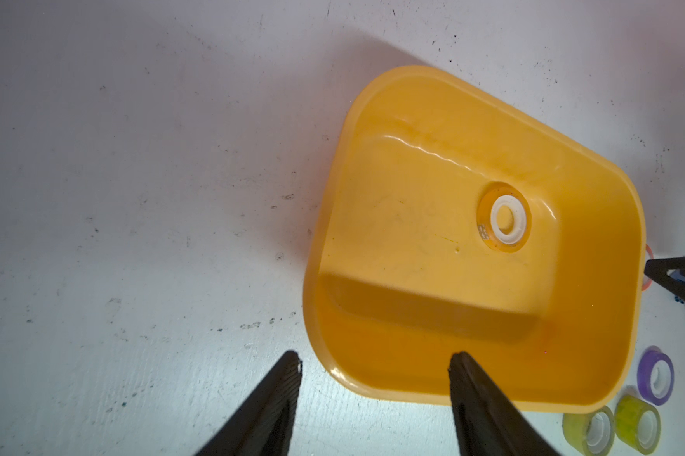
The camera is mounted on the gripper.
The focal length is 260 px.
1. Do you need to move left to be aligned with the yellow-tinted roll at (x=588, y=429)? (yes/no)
No
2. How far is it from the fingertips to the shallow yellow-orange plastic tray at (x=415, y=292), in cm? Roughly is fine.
12 centimetres
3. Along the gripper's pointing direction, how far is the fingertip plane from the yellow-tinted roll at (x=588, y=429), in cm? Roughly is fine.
7 centimetres
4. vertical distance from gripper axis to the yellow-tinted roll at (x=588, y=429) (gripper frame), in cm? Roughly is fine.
19 centimetres down
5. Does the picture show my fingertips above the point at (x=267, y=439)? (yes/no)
Yes
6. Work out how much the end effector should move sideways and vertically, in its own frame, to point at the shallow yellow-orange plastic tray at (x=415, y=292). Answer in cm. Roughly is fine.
3 centimetres right, 5 centimetres down
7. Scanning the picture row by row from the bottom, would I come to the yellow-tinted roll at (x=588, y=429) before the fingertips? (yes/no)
Yes
